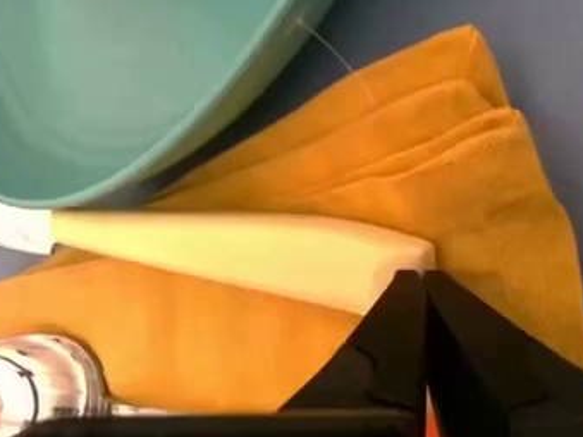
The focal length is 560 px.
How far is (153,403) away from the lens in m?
0.167

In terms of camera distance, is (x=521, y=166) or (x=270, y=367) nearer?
(x=521, y=166)

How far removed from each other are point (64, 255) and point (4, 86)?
0.075 meters

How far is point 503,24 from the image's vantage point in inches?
4.22

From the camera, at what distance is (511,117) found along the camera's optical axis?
9.7 cm

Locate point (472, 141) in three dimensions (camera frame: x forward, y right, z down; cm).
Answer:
(9.8, 3.3, -1.4)

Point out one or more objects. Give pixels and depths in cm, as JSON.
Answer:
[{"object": "orange napkin", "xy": [497, 222], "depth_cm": 9.7}, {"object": "cream-handled knife", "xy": [224, 245], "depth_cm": 13.4}, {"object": "spoon", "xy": [18, 382], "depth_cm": 17.9}]

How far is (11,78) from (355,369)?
0.206 metres

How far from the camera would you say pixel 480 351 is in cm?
7.0

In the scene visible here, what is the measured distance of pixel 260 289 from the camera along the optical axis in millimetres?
130

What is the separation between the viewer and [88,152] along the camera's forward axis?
7.41 inches

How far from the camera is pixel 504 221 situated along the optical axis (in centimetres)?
9.7

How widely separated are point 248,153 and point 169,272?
0.144ft

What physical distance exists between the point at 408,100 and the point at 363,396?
6.5cm

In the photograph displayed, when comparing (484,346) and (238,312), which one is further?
(238,312)

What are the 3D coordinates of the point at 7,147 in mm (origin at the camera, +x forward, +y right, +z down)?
(200, -95, -24)

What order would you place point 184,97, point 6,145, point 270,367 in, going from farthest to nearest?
point 6,145, point 184,97, point 270,367

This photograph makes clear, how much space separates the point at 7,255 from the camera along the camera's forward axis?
242mm
